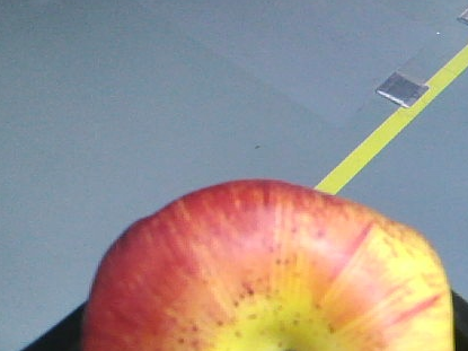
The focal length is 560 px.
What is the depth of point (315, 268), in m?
0.093
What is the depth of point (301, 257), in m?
0.093
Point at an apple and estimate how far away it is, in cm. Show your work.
Location: (267, 327)
Opposite edges: (82, 326), (452, 326)
Size in pixels = 452 − 82 = 370 px
Physical size ≈ 6.3 cm
Depth = focal length × physical size ÷ size in pixels = 560 × 6.3 ÷ 370 = 9.5 cm
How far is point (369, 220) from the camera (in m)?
0.101
